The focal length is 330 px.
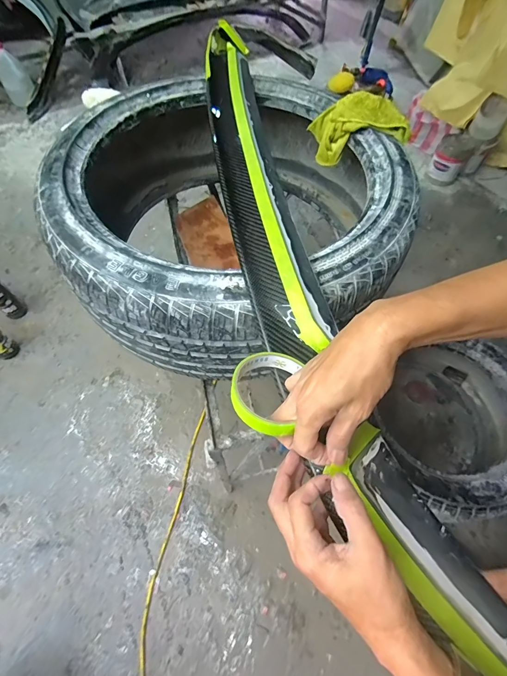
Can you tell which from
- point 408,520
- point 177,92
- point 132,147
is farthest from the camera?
point 132,147

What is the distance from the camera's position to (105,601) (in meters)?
0.948

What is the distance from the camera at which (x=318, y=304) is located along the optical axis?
395mm

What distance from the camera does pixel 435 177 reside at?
2.006 meters

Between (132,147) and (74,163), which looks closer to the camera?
(74,163)

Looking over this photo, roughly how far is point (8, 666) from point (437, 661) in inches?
48.47

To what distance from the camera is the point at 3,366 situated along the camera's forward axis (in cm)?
132.4

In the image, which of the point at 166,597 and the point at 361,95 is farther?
the point at 166,597

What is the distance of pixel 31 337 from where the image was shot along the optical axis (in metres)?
1.392

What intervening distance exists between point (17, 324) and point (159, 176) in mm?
1006

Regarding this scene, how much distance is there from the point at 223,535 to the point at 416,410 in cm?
82.2

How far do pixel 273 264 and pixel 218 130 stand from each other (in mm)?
319

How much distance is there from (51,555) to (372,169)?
53.00 inches

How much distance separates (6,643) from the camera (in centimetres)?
91.0

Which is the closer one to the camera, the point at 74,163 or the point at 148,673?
the point at 74,163

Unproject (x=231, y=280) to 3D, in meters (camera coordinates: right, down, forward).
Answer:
(-0.030, -0.076, 0.439)

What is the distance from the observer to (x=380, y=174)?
0.590 metres

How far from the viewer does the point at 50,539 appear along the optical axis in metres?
1.026

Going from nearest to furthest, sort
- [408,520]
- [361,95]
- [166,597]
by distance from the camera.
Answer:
1. [408,520]
2. [361,95]
3. [166,597]

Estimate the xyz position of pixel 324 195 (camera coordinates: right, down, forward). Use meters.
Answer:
(0.191, -0.387, 0.890)

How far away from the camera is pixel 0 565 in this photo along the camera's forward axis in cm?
98.6

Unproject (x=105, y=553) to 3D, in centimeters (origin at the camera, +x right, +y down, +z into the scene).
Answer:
(-45.1, 65.8, 100.0)

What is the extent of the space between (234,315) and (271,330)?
7.4 centimetres
